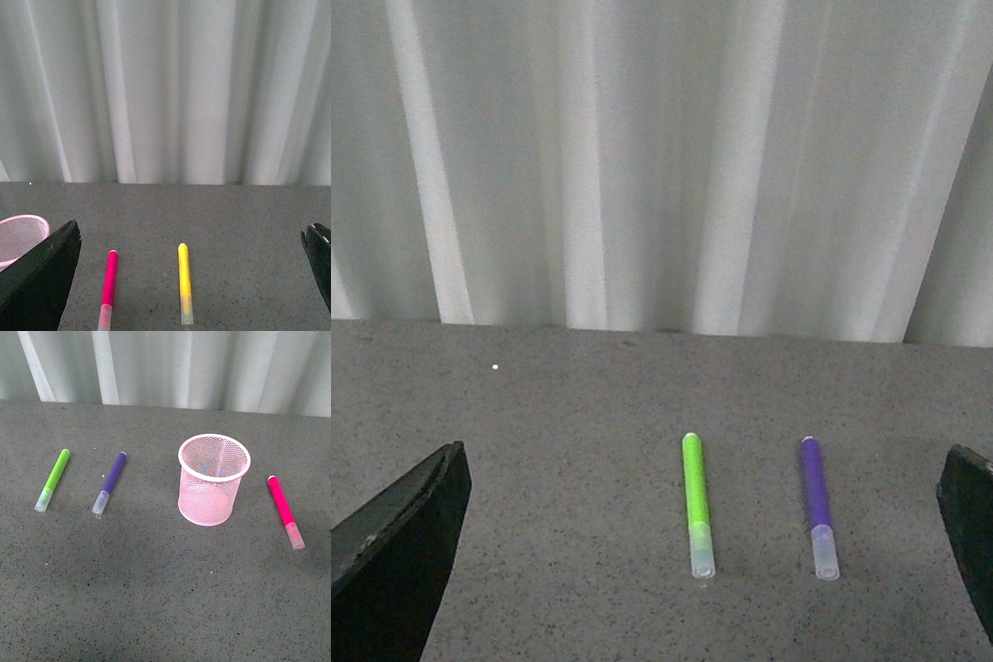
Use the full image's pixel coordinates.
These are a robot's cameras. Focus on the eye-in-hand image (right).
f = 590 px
What vertical offset, in the gripper frame, lies between the green pen @ (694,502) and the gripper's approach axis?
Answer: Down by 25.2 cm
What vertical offset, in the gripper frame, lies between the purple pen @ (817,504) and the gripper's approach axis?
Answer: Down by 25.7 cm
Based on this wrist cam shot, is the purple pen @ (817,504) left of where the TCP is now? Answer yes or no.
Answer: No
what is distance of the green pen @ (694,502) to the camera
Answer: Approx. 43.9 cm
What is the forward (approach-axis) distance from the jaw tips to the purple pen @ (817,504)?
Answer: Approx. 24.6 cm
